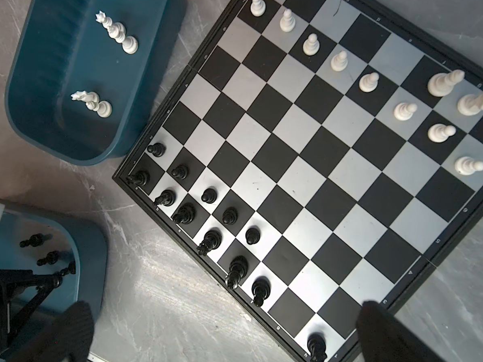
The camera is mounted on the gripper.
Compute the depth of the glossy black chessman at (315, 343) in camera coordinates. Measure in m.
About 0.273 m.
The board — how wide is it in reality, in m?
About 0.316 m.
